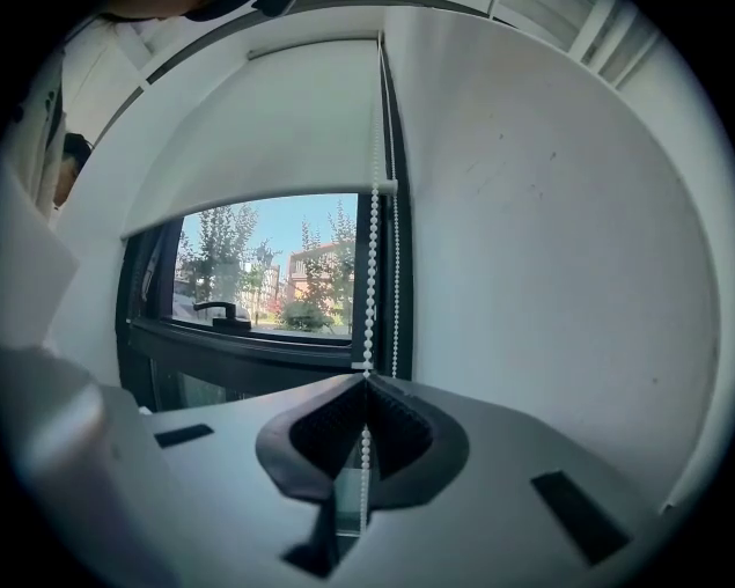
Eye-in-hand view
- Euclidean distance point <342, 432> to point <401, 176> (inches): 12.4
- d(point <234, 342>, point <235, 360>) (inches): 1.3
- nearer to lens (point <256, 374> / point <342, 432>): point <342, 432>
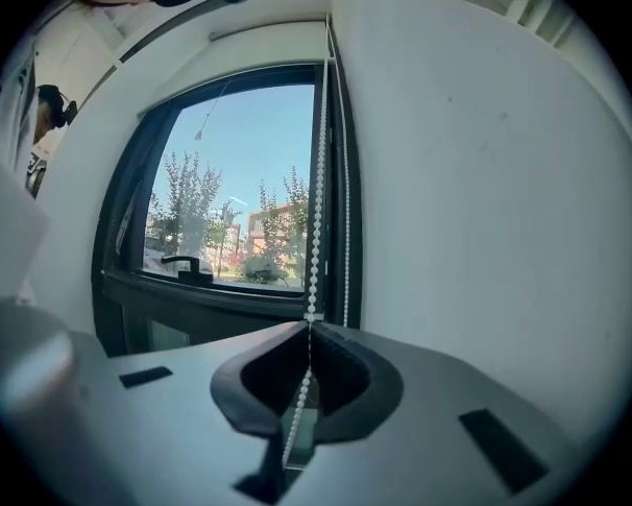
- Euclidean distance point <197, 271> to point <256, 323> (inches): 9.8
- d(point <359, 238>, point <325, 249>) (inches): 2.4
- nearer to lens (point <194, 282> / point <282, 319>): point <282, 319>
